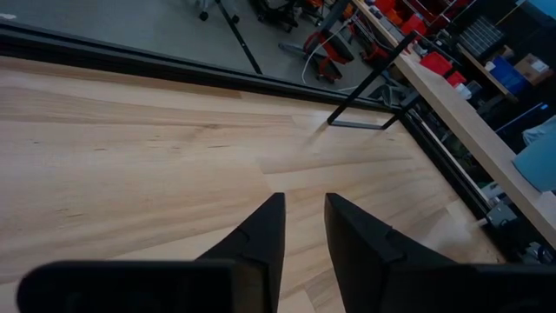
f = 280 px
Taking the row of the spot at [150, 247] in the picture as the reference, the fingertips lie above it.
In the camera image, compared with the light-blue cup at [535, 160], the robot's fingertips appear lower.
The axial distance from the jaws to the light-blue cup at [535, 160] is 23.5 cm.
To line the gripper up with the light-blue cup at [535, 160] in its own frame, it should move 31.2 cm right and 6.6 cm down.
